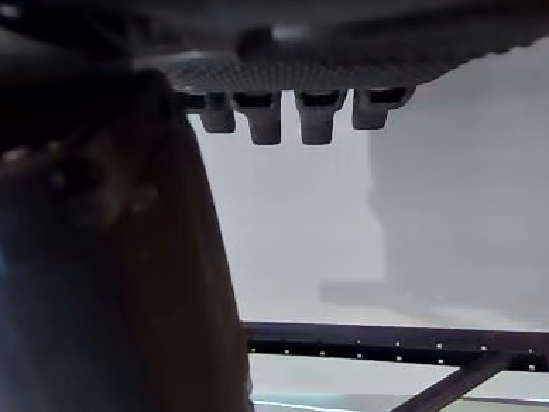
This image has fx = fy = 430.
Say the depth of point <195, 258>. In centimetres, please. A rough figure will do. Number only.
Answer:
7
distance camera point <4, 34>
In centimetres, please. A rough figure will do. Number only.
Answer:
6
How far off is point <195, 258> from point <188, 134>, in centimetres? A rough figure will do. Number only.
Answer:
2
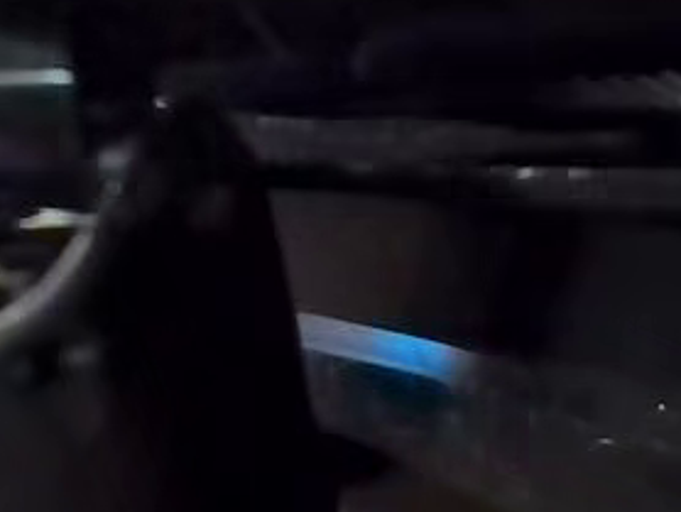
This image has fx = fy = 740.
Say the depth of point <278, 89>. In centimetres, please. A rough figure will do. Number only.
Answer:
7
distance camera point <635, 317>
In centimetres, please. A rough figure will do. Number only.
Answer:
7
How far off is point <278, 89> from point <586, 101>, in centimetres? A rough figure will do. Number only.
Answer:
3
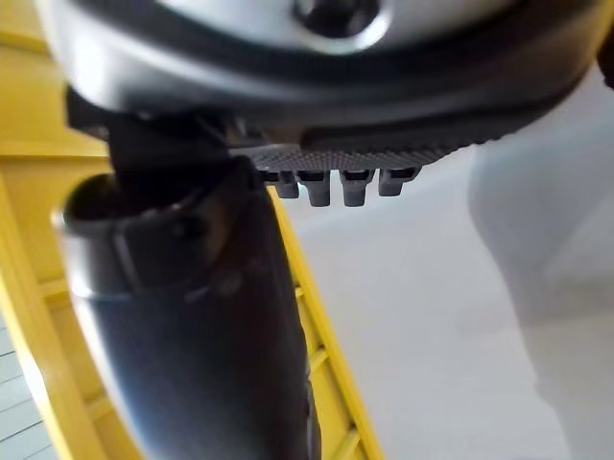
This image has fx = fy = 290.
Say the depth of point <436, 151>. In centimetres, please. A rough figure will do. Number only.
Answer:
7
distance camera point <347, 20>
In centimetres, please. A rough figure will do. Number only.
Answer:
4
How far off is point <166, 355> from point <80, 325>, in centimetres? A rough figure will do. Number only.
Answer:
6
